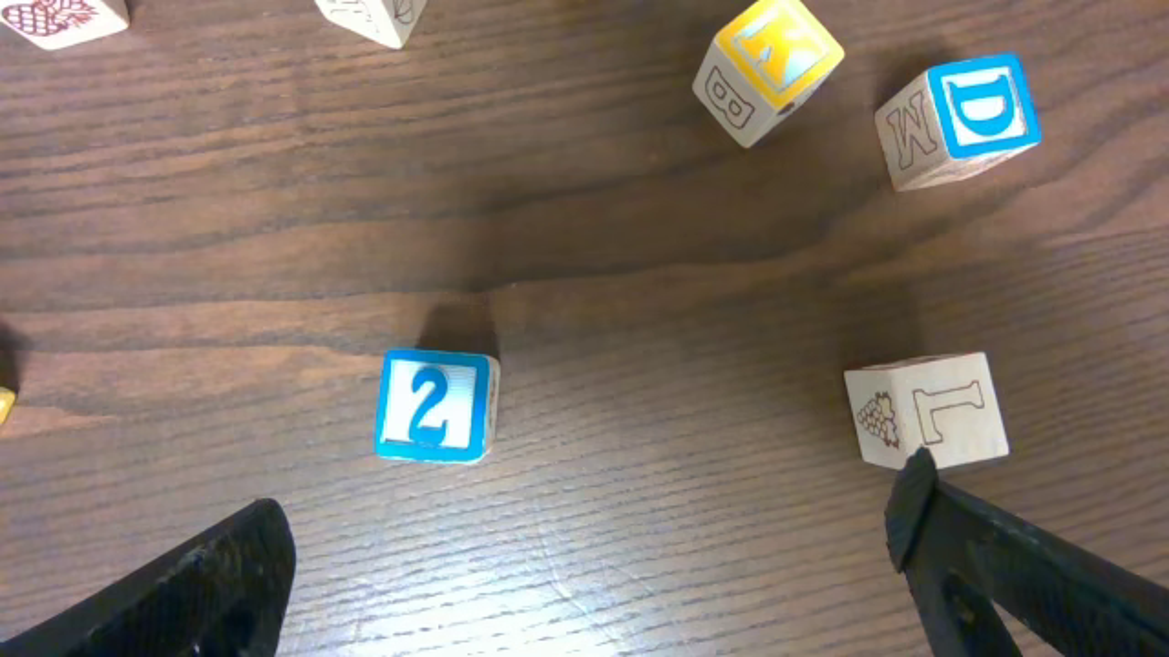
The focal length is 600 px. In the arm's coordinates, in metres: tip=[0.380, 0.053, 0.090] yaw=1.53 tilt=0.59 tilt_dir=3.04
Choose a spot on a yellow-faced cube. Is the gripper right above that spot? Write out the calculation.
Yellow-faced cube: pixel (773, 55)
Going straight down, the gripper lands at: (566, 483)
Error right in the image ~ 0.060 m
Error up in the image ~ 0.130 m
Image right, in the arm's axes = (cos(yaw), sin(yaw)) = (cos(1.53), sin(1.53)) = (0.041, 0.999)
Image up, in the arm's axes = (-sin(yaw), cos(yaw)) = (-0.999, 0.041)
Move = error right * image right + error up * image up = 0.060 * (0.041, 0.999) + 0.130 * (-0.999, 0.041) = (-0.127, 0.065) m
Goal = tip + move = (0.380, 0.053) + (-0.127, 0.065) = (0.253, 0.118) m
Length of the move = sqrt((-0.127)**2 + 0.065**2) = 0.143 m
Lined up (within 0.02 m)? 0.143 >= 0.02, so no
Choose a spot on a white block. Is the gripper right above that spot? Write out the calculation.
White block: pixel (923, 402)
Going straight down, the gripper lands at: (566, 483)
Error right in the image ~ 0.102 m
Error up in the image ~ 0.026 m
Image right, in the arm's axes = (cos(yaw), sin(yaw)) = (cos(1.53), sin(1.53)) = (0.041, 0.999)
Image up, in the arm's axes = (-sin(yaw), cos(yaw)) = (-0.999, 0.041)
Move = error right * image right + error up * image up = 0.102 * (0.041, 0.999) + 0.026 * (-0.999, 0.041) = (-0.022, 0.103) m
Goal = tip + move = (0.380, 0.053) + (-0.022, 0.103) = (0.358, 0.156) m
Length of the move = sqrt((-0.022)**2 + 0.103**2) = 0.105 m
Lined up (within 0.02 m)? 0.105 >= 0.02, so no
